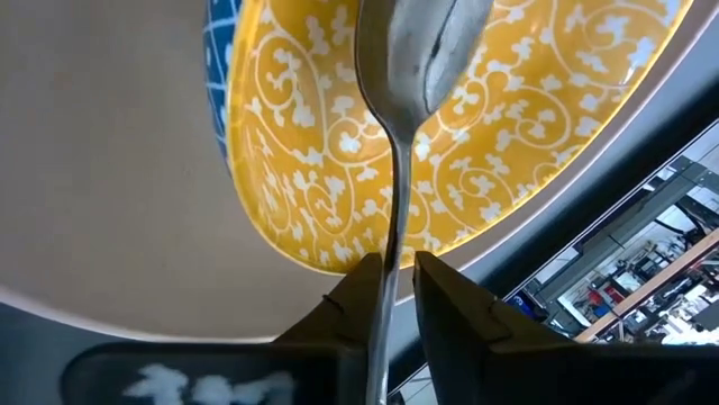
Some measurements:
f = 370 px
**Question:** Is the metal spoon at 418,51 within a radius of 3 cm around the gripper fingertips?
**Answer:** no

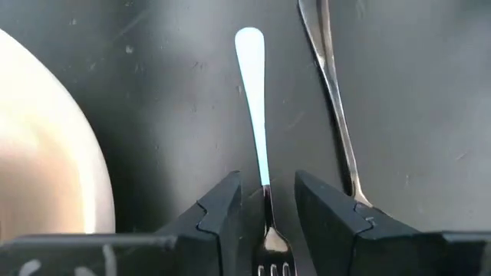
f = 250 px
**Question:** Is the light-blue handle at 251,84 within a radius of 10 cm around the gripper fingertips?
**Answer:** yes

